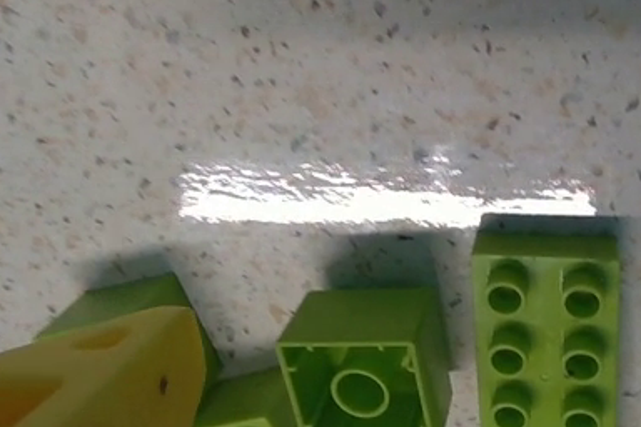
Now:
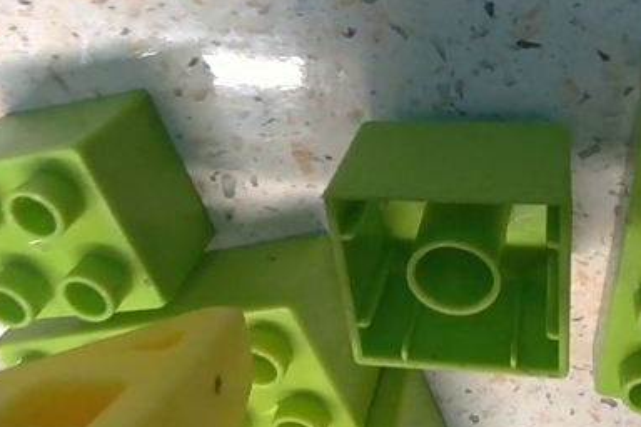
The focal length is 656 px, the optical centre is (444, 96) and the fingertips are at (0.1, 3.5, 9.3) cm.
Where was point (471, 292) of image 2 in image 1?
[372, 401]
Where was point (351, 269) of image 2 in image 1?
[297, 390]
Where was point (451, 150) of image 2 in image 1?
[357, 310]
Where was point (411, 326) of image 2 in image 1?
out of view
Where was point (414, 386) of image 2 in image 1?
out of view
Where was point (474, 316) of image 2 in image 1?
[377, 418]
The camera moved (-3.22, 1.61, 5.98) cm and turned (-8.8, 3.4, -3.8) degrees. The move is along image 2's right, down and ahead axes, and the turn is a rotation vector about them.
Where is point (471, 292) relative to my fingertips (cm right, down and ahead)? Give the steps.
In image 1: (372, 401)
Lens distortion: small
With the camera's turn undone = (372, 401) rotated by (8.8, -3.4, 3.8) degrees = (321, 282)
Disparity in x = 321 - 471 = -150 px
Pixels from centre = 321 - 444 = -123 px
Depth = (focal length * move right - pixels from centre * move ahead) / disparity = (656 * (-3.22) - (-123) * 5.98) / (-150) = (-2112.32 - (-735.54)) / (-150) = -1376.78 / (-150) = 9.2 cm
Right of the camera = (x - centre x) * depth / focal length = (471 - 444) * 9.2 / 656 = 0.4 cm
Down from the camera = (y - centre y) * depth / focal length = (292 - 96) * 9.2 / 656 = 2.7 cm
Offset = (right, down, depth) - fingertips = (0.4, 2.7, 9.2) - (0.1, 3.5, 9.3) = (0.3, -0.8, -0.1) cm
If I closed now, would that point be between the fingertips? yes
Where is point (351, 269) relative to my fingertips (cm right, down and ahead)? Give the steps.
In image 1: (297, 390)
Lens distortion: small
With the camera's turn undone = (297, 390) rotated by (8.8, -3.4, 3.8) degrees = (249, 269)
Disparity in x = 249 - 351 = -102 px
Pixels from centre = 249 - 444 = -195 px
Depth = (focal length * move right - pixels from centre * move ahead) / disparity = (656 * (-3.22) - (-195) * 5.98) / (-102) = (-2112.32 - (-1166.1)) / (-102) = -946.22 / (-102) = 9.3 cm
Right of the camera = (x - centre x) * depth / focal length = (351 - 444) * 9.3 / 656 = -1.3 cm
Down from the camera = (y - centre y) * depth / focal length = (269 - 96) * 9.3 / 656 = 2.5 cm
Offset = (right, down, depth) - fingertips = (-1.3, 2.5, 9.3) - (0.1, 3.5, 9.3) = (-1.4, -1.0, 0.0) cm
If I closed now, would that point be between the fingertips? yes
